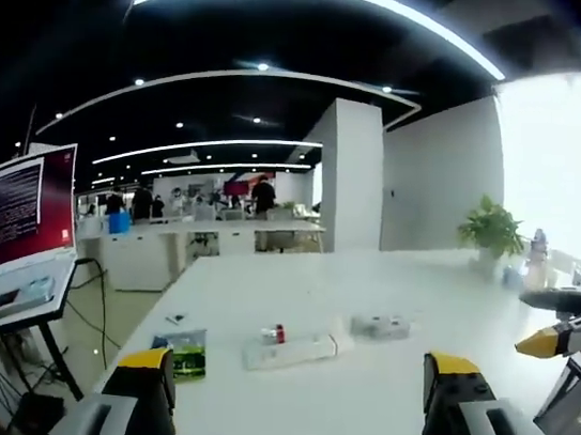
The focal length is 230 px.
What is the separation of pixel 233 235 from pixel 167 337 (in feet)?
6.862

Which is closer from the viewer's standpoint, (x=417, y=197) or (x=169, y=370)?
(x=169, y=370)

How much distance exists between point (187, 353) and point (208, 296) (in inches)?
11.37

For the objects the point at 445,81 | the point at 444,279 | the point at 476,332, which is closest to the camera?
the point at 476,332

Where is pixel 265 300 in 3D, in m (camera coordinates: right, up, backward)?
(-0.071, -0.232, -0.601)

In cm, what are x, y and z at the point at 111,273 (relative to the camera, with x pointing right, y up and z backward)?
(-243.1, -63.2, -228.0)

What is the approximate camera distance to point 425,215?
9.207 ft

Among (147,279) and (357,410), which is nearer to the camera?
(357,410)

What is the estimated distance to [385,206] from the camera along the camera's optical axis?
3.739 meters

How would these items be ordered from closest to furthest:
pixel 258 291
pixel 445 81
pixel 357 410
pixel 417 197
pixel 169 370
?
pixel 169 370
pixel 357 410
pixel 258 291
pixel 445 81
pixel 417 197

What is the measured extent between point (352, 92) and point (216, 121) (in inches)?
101.83

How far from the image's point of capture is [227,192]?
4.910 m

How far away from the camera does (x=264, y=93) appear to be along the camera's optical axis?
315.7 cm

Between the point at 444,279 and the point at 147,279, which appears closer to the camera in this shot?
the point at 444,279

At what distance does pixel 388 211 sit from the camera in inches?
144.05

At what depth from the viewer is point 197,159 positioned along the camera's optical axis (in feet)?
17.077

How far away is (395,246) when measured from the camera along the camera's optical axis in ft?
11.256

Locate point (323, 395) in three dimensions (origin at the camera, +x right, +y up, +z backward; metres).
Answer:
(0.046, -0.254, -0.247)

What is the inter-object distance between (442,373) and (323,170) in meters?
3.328

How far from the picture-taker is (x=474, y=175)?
1.976 meters

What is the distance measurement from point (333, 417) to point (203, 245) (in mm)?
4474

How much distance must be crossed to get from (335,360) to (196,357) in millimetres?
253

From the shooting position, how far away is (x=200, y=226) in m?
2.908
